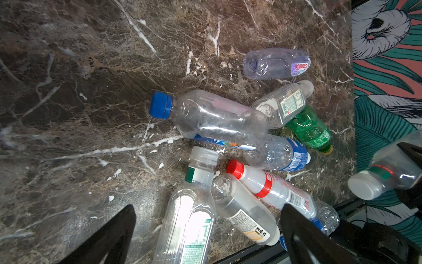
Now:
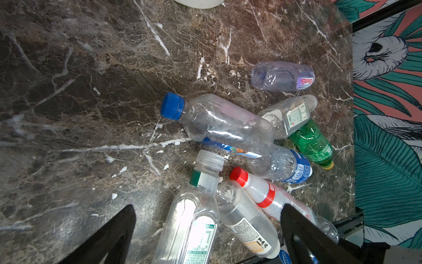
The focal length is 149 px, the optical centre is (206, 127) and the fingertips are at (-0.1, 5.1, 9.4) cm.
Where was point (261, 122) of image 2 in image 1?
[255, 113]
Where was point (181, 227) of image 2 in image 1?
[178, 223]
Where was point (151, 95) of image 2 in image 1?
[140, 95]
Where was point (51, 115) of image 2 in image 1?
[39, 124]
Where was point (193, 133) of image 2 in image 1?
[184, 131]
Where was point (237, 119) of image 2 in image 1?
[230, 112]
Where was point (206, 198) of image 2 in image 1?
[203, 193]
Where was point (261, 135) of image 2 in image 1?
[254, 126]
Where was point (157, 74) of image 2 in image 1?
[144, 73]
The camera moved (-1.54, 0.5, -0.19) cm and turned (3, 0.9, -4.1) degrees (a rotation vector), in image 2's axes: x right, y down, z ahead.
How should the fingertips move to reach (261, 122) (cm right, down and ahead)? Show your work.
In image 1: (255, 113)
Lens distortion: small
With the camera's turn undone = (255, 113) rotated by (-3, -0.9, 4.1) degrees = (253, 124)
Shift in x = 253 - 261 = -8 px, too small to triangulate
Depth ≈ 23.3 cm
Right of the camera = (x - centre x) × depth / focal length = (261 - 206) × 23.3 / 149 = 8.6 cm
Down from the camera = (y - centre y) × depth / focal length = (122 - 127) × 23.3 / 149 = -0.8 cm
Offset = (right, down, depth) - fingertips = (8.6, -0.8, 23.3) - (-0.1, 5.1, 9.4) = (8.7, -5.9, 13.9) cm
Would closing now pinch that exact spot? no
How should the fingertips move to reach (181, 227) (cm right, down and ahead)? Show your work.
In image 1: (178, 223)
Lens distortion: small, but non-square pixels can throw off triangulation
Depth ≈ 17.4 cm
Right of the camera ≈ -3.0 cm
Down from the camera ≈ 11.0 cm
Offset = (right, down, depth) - fingertips = (-3.0, 11.0, 17.4) - (-0.1, 5.1, 9.4) = (-2.9, 5.9, 8.0) cm
Would closing now pinch that exact spot? no
